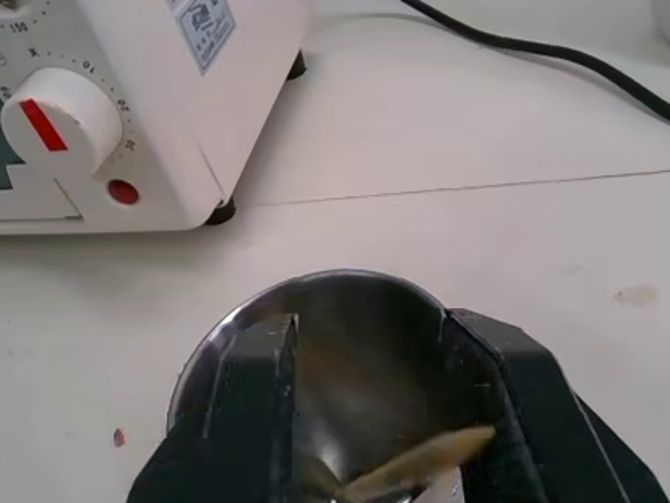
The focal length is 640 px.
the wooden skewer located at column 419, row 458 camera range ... 0.08 m.
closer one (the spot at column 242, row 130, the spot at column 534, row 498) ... The spot at column 534, row 498.
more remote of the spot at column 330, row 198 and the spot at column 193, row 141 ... The spot at column 330, row 198.
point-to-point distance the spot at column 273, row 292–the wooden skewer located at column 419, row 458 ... 0.05 m.
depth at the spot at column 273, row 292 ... 0.12 m.
